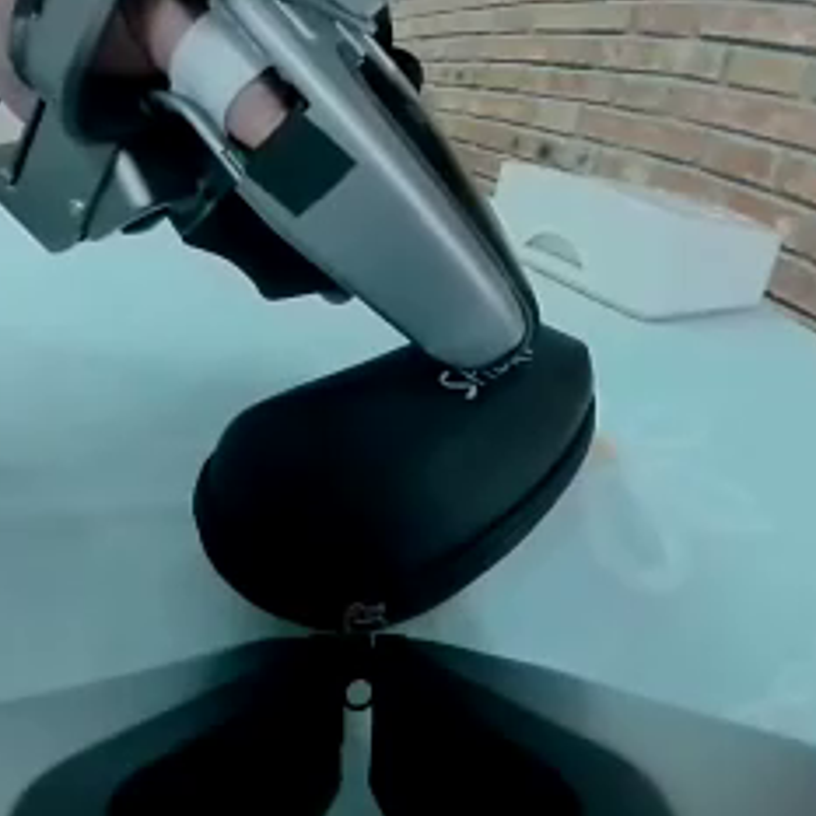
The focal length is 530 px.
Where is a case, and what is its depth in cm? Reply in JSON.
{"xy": [379, 492], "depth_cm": 13.0}
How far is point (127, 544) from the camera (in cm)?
14.9
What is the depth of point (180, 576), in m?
0.143
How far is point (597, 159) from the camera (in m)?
0.776
